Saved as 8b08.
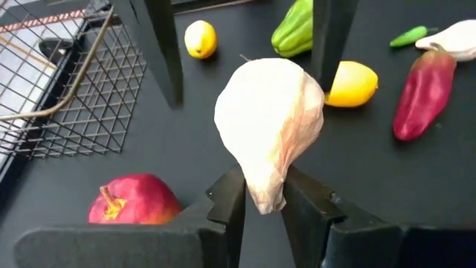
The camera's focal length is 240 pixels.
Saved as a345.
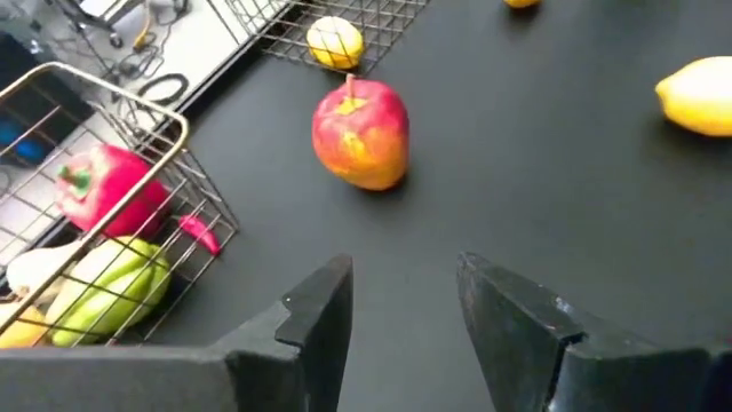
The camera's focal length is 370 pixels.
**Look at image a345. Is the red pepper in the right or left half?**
Left.

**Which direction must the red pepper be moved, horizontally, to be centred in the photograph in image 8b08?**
Left.

